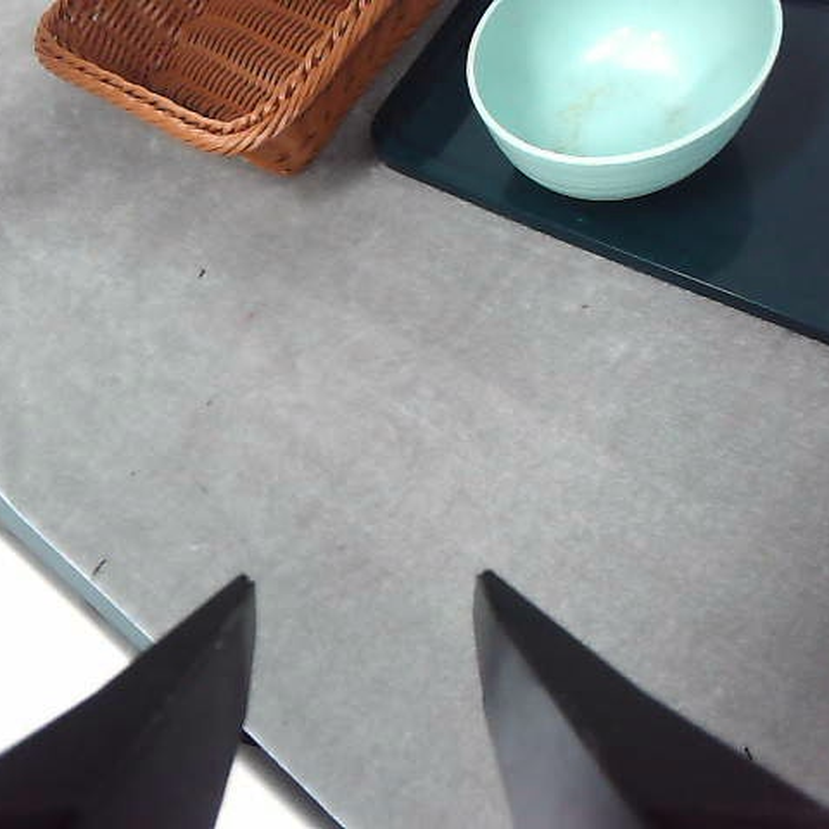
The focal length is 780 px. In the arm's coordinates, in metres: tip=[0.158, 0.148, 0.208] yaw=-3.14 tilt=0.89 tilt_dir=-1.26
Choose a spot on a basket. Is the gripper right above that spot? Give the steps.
Basket: pixel (253, 78)
Where the gripper would land: (542, 717)
Gap right in the picture ~ -0.125 m
Gap up in the picture ~ 0.338 m
Picture right, in the arm's axes = (cos(yaw), sin(yaw)) = (cos(-3.14), sin(-3.14)) = (-1.000, -0.002)
Picture up, in the arm's axes = (-sin(yaw), cos(yaw)) = (0.002, -1.000)
Move = gap right * picture right + gap up * picture up = -0.125 * (-1.000, -0.002) + 0.338 * (0.002, -1.000) = (0.126, -0.338) m
Goal = tip + move = (0.158, 0.148) + (0.126, -0.338) = (0.284, -0.190) m
Distance to move = sqrt(0.126**2 + (-0.338)**2) = 0.361 m
Lined up (within 0.02 m)? 0.361 >= 0.02, so no
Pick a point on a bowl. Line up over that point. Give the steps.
Bowl: pixel (610, 99)
Where the gripper would land: (542, 717)
Gap right in the picture ~ 0.059 m
Gap up in the picture ~ 0.268 m
Picture right, in the arm's axes = (cos(yaw), sin(yaw)) = (cos(-3.14), sin(-3.14)) = (-1.000, -0.002)
Picture up, in the arm's axes = (-sin(yaw), cos(yaw)) = (0.002, -1.000)
Move = gap right * picture right + gap up * picture up = 0.059 * (-1.000, -0.002) + 0.268 * (0.002, -1.000) = (-0.058, -0.268) m
Goal = tip + move = (0.158, 0.148) + (-0.058, -0.268) = (0.100, -0.120) m
Distance to move = sqrt((-0.058)**2 + (-0.268)**2) = 0.274 m
Lined up before the move (within 0.02 m)? 0.274 >= 0.02, so no
